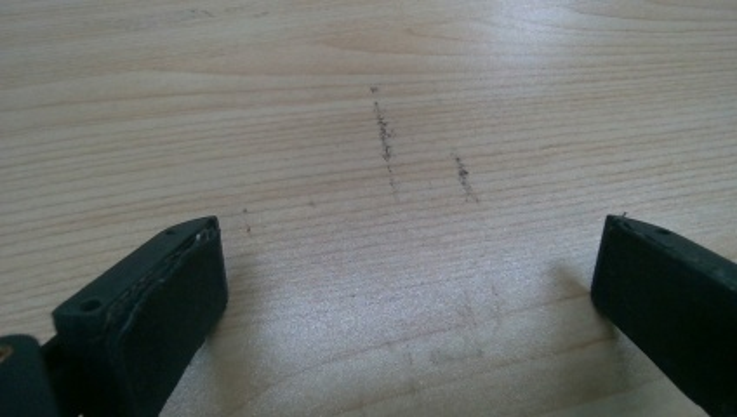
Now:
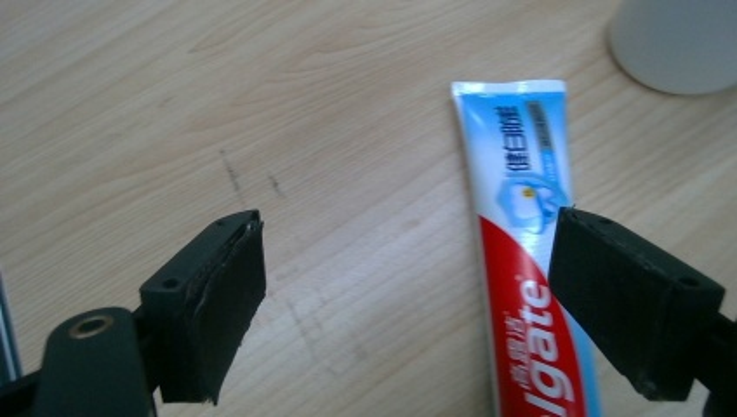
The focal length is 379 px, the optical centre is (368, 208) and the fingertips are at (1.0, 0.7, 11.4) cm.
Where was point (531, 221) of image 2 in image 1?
out of view
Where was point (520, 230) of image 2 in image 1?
out of view
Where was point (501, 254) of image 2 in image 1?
out of view
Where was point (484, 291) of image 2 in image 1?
out of view
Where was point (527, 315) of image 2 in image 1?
out of view
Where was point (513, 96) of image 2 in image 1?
out of view
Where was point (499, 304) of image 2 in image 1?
out of view
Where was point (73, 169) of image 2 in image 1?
[114, 36]
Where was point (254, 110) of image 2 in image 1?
[444, 49]
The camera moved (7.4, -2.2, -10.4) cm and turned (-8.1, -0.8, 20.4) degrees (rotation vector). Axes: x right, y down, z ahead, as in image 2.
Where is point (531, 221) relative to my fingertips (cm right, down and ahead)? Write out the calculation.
Match in image 1: out of view, so can't triangulate
Depth by eye ≈ 16.1 cm
Right of the camera = (x - centre x) × depth / focal length = (531 - 368) × 16.1 / 379 = 6.9 cm
Down from the camera = (y - centre y) × depth / focal length = (221 - 208) × 16.1 / 379 = 0.6 cm
Offset = (right, down, depth) - fingertips = (6.9, 0.6, 16.1) - (1.0, 0.7, 11.4) = (5.9, -0.1, 4.7) cm
Between the fingers? no
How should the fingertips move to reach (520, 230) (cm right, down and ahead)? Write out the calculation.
Match in image 1: out of view, so can't triangulate
Depth by eye ≈ 16.0 cm
Right of the camera = (x - centre x) × depth / focal length = (520 - 368) × 16.0 / 379 = 6.4 cm
Down from the camera = (y - centre y) × depth / focal length = (230 - 208) × 16.0 / 379 = 0.9 cm
Offset = (right, down, depth) - fingertips = (6.4, 0.9, 16.0) - (1.0, 0.7, 11.4) = (5.4, 0.2, 4.6) cm
Between the fingers? no
